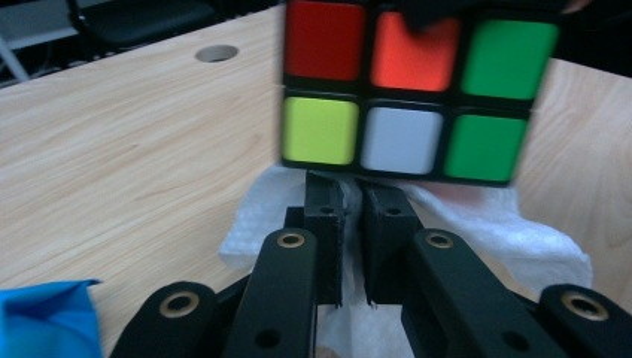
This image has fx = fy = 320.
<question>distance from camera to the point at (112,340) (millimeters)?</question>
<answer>Around 145 mm</answer>
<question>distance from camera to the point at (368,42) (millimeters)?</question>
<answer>Around 89 mm</answer>
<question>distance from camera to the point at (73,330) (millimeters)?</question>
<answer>Around 129 mm</answer>
